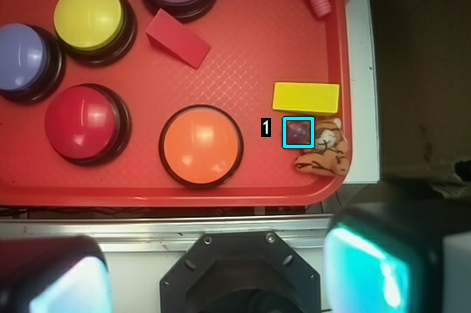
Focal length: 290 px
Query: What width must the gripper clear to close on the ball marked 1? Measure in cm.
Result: 2.6 centimeters.
